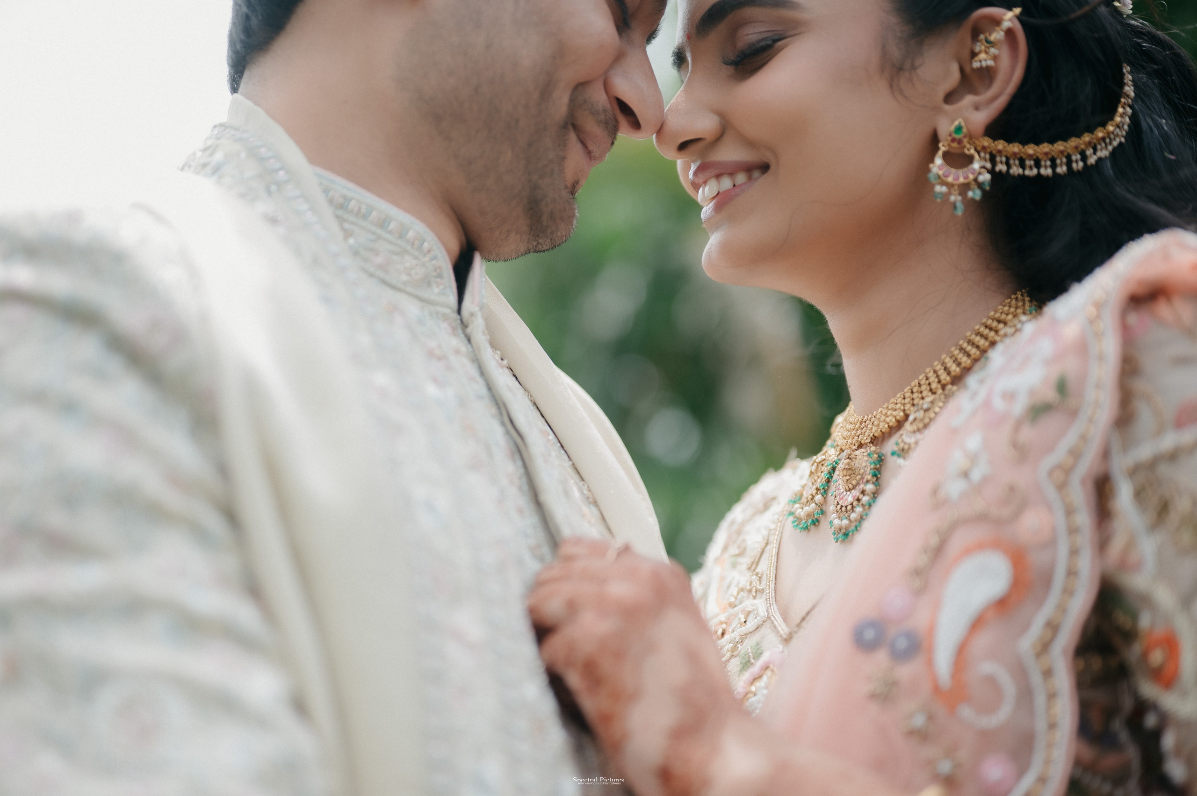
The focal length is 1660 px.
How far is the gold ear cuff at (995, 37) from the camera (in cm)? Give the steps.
Opposite edges: (1014, 7), (984, 67)
Physical size ≈ 3.1 cm
Apparent size = √((1014 − 984)² + (67 − 7)²) = 67 px
Depth = focal length × physical size ÷ apparent size = 1660 × 3.1 ÷ 67 = 76.8 cm
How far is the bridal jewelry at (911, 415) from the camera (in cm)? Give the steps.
Opposite edges: (1025, 291), (830, 527)
Physical size ≈ 15.0 cm
Apparent size = √((1025 − 830)² + (527 − 291)²) = 306 px
Depth = focal length × physical size ÷ apparent size = 1660 × 15.0 ÷ 306 = 81.4 cm
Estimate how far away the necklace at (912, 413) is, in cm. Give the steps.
Opposite edges: (1024, 291), (829, 527)
Physical size ≈ 15.0 cm
Apparent size = √((1024 − 829)² + (527 − 291)²) = 306 px
Depth = focal length × physical size ÷ apparent size = 1660 × 15.0 ÷ 306 = 81.4 cm
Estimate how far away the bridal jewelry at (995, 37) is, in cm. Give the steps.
Opposite edges: (1014, 7), (984, 67)
Physical size ≈ 3.1 cm
Apparent size = √((1014 − 984)² + (67 − 7)²) = 67 px
Depth = focal length × physical size ÷ apparent size = 1660 × 3.1 ÷ 67 = 76.8 cm
